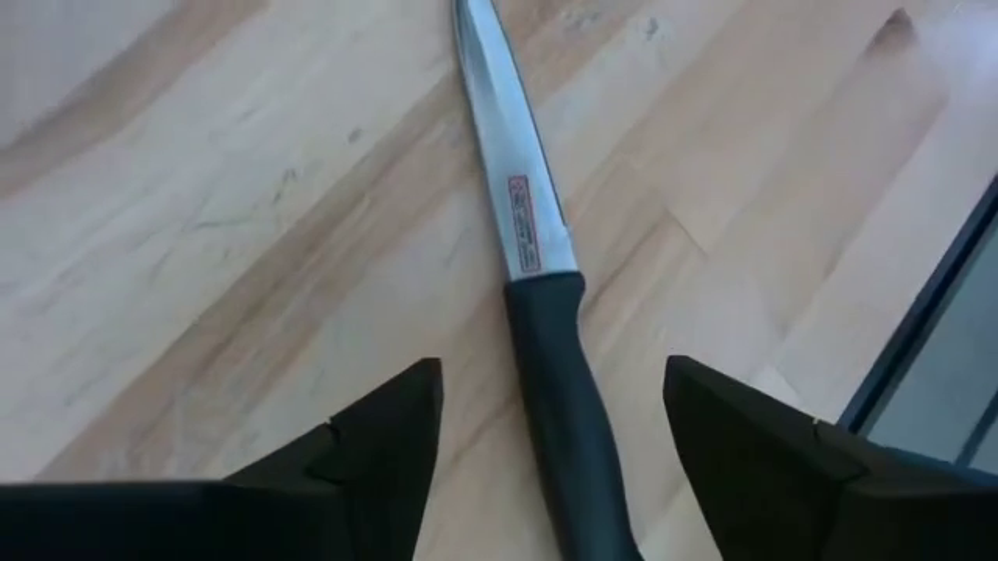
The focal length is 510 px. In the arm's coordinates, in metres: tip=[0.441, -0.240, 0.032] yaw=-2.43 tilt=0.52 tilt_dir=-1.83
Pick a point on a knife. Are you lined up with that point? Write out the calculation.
Knife: pixel (546, 287)
Going straight down, the gripper lands at: (495, 351)
Error right in the picture: about 0.012 m
Error up in the picture: about 0.017 m
Picture right, in the arm's axes = (cos(yaw), sin(yaw)) = (cos(-2.43), sin(-2.43)) = (-0.757, -0.653)
Picture up, in the arm's axes = (-sin(yaw), cos(yaw)) = (0.653, -0.757)
Move = error right * picture right + error up * picture up = 0.012 * (-0.757, -0.653) + 0.017 * (0.653, -0.757) = (0.002, -0.021) m
Goal = tip + move = (0.441, -0.240) + (0.002, -0.021) = (0.443, -0.261) m
Length of the move = sqrt(0.002^2 + (-0.021)^2) = 0.021 m
Lined up (within 0.02 m)? 0.021 >= 0.02, so no
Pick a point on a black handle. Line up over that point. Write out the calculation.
Black handle: pixel (566, 413)
Going straight down, the gripper lands at: (495, 351)
Error right in the picture: about 0.016 m
Error up in the picture: about -0.017 m
Picture right, in the arm's axes = (cos(yaw), sin(yaw)) = (cos(-2.43), sin(-2.43)) = (-0.757, -0.653)
Picture up, in the arm's axes = (-sin(yaw), cos(yaw)) = (0.653, -0.757)
Move = error right * picture right + error up * picture up = 0.016 * (-0.757, -0.653) + (-0.017) * (0.653, -0.757) = (-0.023, 0.002) m
Goal = tip + move = (0.441, -0.240) + (-0.023, 0.002) = (0.418, -0.238) m
Length of the move = sqrt((-0.023)^2 + 0.002^2) = 0.023 m
Lined up to begin with (within 0.02 m)? 0.023 >= 0.02, so no
